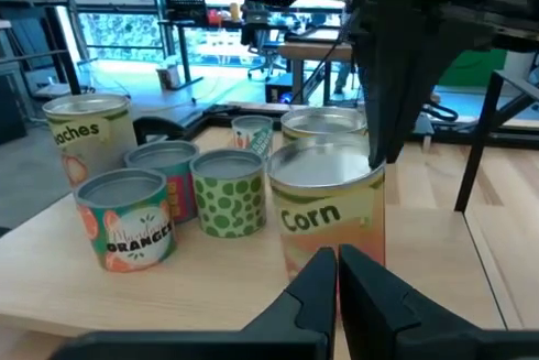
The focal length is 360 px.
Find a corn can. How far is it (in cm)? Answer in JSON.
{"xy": [325, 206], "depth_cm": 19.4}
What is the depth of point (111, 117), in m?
0.30
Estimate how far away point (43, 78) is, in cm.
340.4
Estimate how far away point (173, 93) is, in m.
3.56
